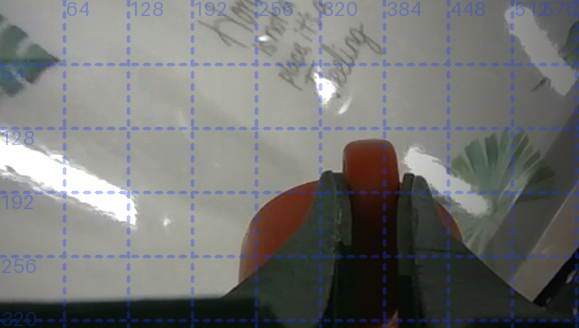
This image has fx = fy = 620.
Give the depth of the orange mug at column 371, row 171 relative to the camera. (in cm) 14.2
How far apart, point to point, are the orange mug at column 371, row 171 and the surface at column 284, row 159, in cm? 9.4
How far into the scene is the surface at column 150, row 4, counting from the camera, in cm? 19.7
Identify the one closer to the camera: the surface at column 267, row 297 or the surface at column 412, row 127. surface at column 267, row 297
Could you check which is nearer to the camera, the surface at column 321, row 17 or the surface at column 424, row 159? surface at column 321, row 17
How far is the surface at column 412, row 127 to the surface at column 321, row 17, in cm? 6.1
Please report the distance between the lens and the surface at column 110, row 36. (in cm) 19.9
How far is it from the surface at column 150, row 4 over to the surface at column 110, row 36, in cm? 1.6
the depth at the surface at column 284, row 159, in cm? 23.4
